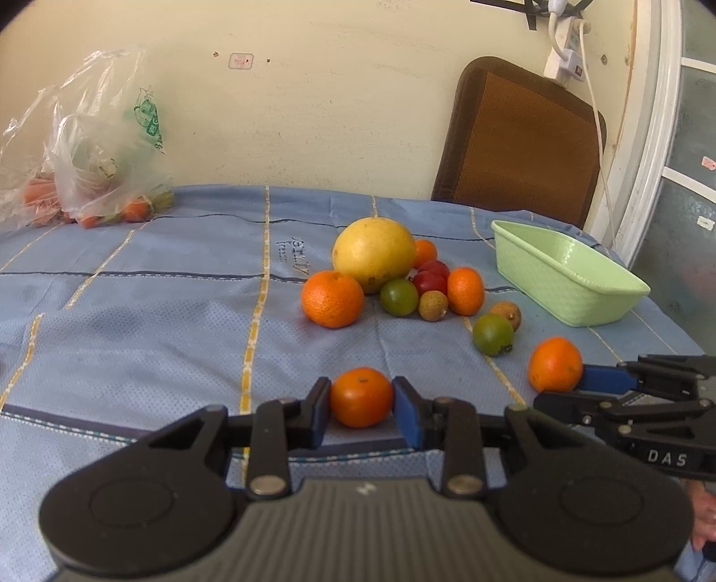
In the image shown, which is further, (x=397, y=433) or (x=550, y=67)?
(x=550, y=67)

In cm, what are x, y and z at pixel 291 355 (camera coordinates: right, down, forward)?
(-4.3, 2.8, 19.1)

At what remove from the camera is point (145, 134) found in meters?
0.340

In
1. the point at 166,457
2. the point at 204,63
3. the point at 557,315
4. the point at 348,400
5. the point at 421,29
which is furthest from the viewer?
the point at 421,29

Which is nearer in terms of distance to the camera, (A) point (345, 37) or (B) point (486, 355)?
(B) point (486, 355)

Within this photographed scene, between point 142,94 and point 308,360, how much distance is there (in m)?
0.434

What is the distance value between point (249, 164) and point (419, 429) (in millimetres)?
462

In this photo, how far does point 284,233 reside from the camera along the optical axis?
351 millimetres

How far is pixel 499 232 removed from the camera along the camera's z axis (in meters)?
0.341

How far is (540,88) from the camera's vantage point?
418mm

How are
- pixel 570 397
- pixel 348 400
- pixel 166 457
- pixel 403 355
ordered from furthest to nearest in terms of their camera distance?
pixel 403 355
pixel 570 397
pixel 348 400
pixel 166 457

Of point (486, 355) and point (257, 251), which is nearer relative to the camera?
point (486, 355)

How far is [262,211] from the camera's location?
0.425 meters

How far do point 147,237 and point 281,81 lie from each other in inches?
11.17

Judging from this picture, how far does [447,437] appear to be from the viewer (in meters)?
0.081

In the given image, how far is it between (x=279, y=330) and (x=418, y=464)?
0.387 ft

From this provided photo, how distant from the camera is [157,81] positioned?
325 mm

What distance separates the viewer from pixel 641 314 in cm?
36.4

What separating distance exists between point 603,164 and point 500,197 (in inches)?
12.64

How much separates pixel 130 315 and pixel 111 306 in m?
0.023

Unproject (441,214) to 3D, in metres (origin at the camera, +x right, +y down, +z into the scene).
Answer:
(0.119, -0.147, 0.501)

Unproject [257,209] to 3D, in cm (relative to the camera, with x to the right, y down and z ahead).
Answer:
(-15.0, -13.6, 42.9)

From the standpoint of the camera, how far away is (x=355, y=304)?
219 millimetres
